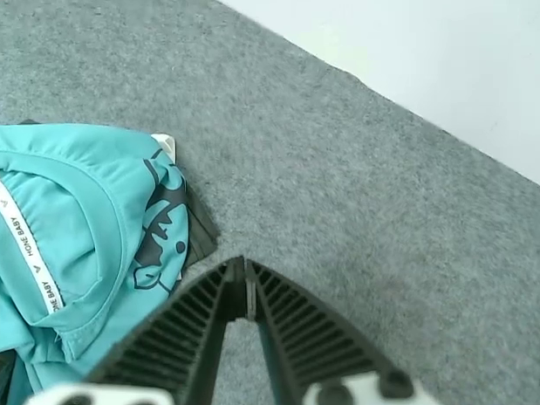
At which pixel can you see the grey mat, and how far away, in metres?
(383, 217), 0.413 metres

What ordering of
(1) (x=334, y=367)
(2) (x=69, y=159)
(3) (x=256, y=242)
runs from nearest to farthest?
(1) (x=334, y=367)
(2) (x=69, y=159)
(3) (x=256, y=242)

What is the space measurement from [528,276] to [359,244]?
0.619 ft

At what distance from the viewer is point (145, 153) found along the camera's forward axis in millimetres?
327

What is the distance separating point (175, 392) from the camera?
7.8 centimetres

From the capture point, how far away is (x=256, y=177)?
1.315ft

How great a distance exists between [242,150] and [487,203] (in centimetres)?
28.3

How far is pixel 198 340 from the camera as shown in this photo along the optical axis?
9.3cm

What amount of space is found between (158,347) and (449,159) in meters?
0.45

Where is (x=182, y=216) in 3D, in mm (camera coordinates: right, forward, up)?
(-74, 332, -12)

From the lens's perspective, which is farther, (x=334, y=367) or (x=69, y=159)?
(x=69, y=159)

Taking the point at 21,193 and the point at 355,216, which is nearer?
the point at 21,193

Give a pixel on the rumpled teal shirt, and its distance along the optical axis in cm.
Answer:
(69, 217), 26.9 cm

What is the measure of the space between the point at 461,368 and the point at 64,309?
33.6 centimetres

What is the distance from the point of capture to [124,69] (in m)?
0.42

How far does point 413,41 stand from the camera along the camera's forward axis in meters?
0.42

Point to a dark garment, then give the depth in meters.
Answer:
[202, 230], 0.348 meters

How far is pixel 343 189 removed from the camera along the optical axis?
1.368ft

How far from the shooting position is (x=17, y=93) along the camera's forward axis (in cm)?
38.5

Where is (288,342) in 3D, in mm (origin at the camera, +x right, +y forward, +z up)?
(4, 91, -32)
